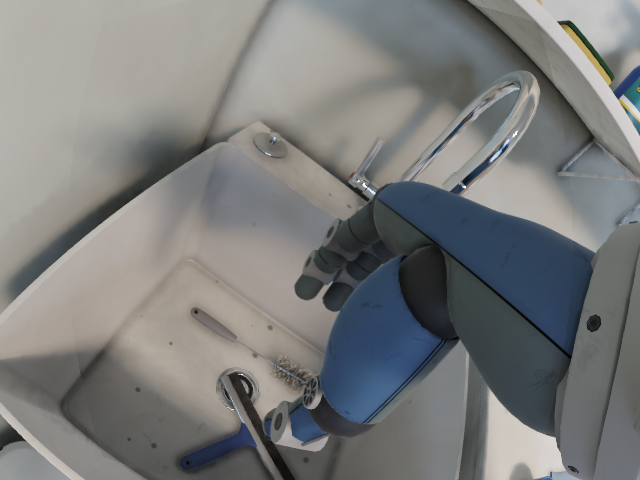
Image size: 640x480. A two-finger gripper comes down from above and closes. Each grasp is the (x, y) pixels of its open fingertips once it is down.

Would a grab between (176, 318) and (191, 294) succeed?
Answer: No

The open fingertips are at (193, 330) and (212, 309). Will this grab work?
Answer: Yes

